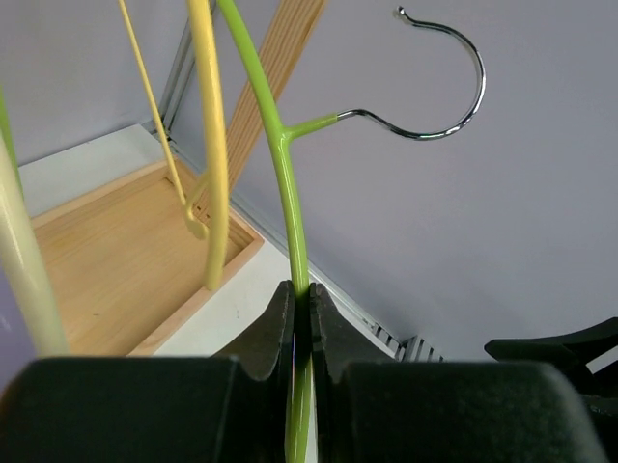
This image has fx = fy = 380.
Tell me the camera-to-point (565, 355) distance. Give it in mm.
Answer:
345
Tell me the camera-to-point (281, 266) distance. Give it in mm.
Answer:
739
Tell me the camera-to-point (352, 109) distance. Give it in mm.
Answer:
628
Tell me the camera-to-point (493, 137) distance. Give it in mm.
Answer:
557
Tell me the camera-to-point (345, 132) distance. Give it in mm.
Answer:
657
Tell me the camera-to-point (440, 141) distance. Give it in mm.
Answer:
594
